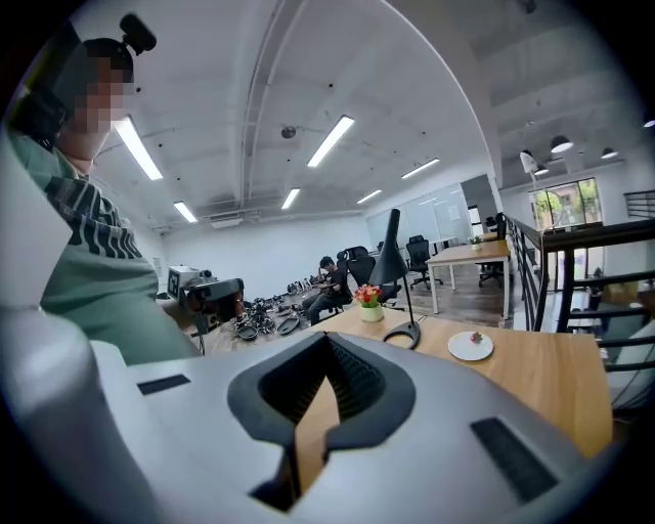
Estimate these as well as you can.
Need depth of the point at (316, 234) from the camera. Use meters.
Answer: roughly 6.158 m
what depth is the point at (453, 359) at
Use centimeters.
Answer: roughly 35.4 cm
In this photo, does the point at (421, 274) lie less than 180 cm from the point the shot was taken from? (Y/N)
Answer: N
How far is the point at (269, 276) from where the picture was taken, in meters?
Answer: roughly 5.213 m
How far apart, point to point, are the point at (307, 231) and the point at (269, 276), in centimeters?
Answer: roughly 223.7 cm
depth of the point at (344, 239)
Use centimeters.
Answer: roughly 667.8 cm
